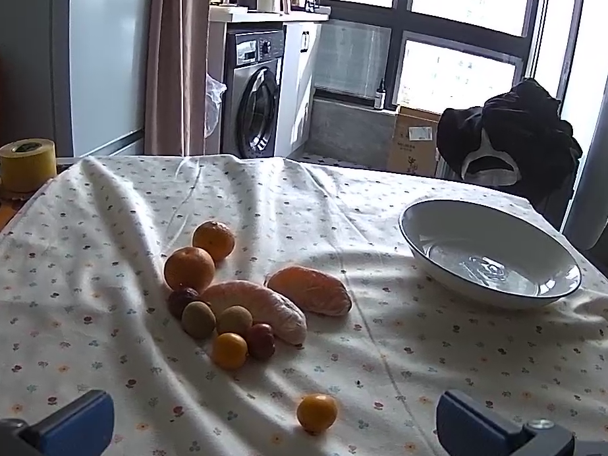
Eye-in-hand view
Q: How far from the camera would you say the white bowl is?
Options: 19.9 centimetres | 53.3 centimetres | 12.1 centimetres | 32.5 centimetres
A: 53.3 centimetres
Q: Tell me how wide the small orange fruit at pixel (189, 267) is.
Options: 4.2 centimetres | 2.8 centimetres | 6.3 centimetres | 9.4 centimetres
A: 4.2 centimetres
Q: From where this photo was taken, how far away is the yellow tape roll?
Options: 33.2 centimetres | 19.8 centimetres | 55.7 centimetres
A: 55.7 centimetres
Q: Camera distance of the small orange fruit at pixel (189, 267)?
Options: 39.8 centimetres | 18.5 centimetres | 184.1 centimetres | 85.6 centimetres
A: 39.8 centimetres
